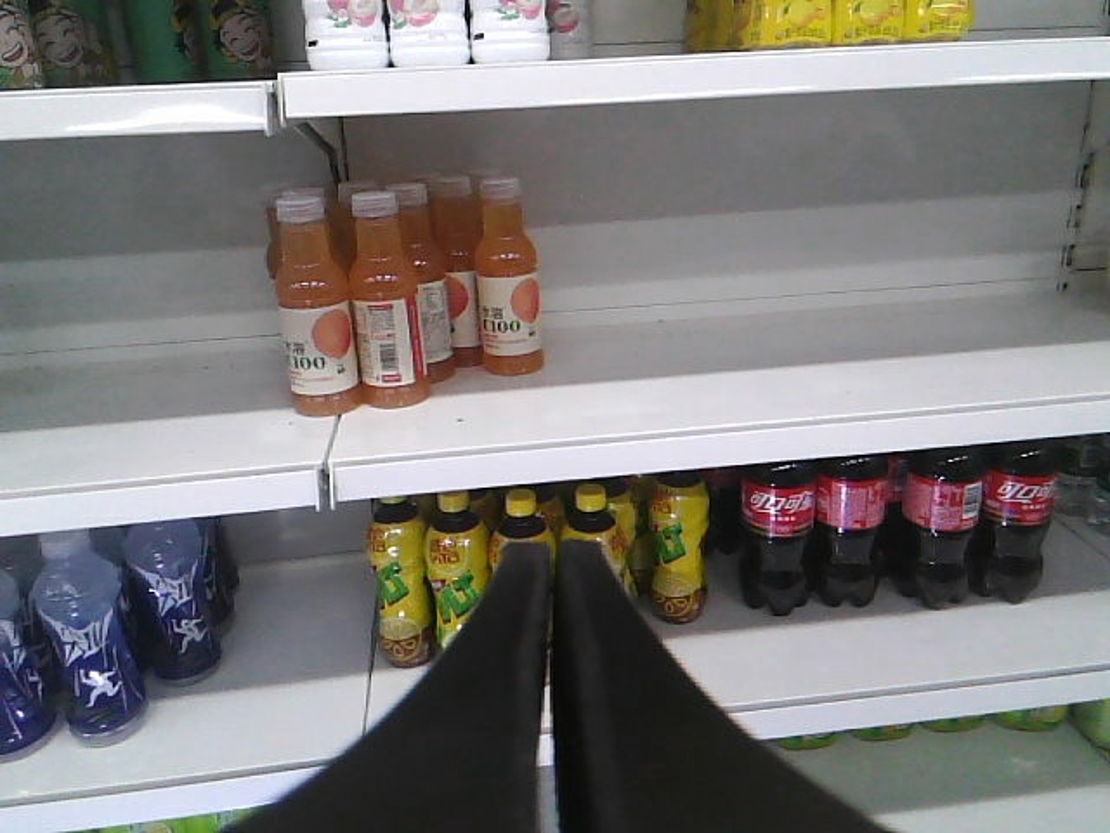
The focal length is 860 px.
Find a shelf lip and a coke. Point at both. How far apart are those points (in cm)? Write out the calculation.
Shelf lip: at (1062, 59), depth ≈ 65.4 cm
Coke: at (776, 490), depth ≈ 92.5 cm
Difference in the image plane ≈ 38.7 cm
Depth difference = 92.5 - 65.4 = 27.1 cm
Total distance = √(difference in the image plane² + depth difference²) = √(38.7² + 27.1²) = 47.2 cm
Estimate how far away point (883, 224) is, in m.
1.057
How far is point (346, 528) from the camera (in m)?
1.127
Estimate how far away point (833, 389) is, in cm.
81.7
